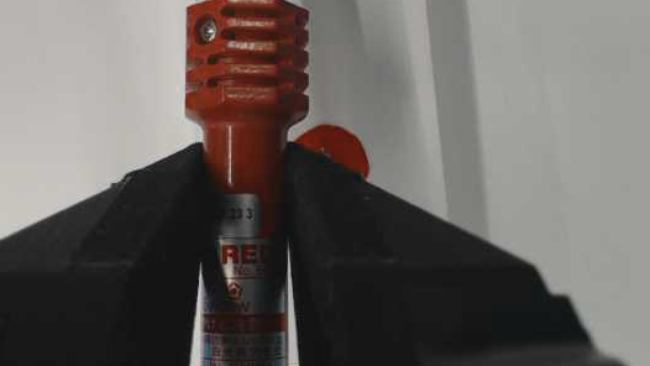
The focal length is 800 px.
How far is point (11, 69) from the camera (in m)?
0.213
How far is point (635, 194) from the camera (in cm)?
20.4
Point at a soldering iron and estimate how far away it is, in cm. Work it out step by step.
Pixel: (244, 73)
Opposite edges: (187, 114), (305, 114)
Apparent size = 305 - 187 = 118 px
Real size ≈ 2.2 cm
Distance from the camera = focal length × real size / apparent size = 800 × 2.2 / 118 = 14.9 cm
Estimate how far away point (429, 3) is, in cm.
20.3
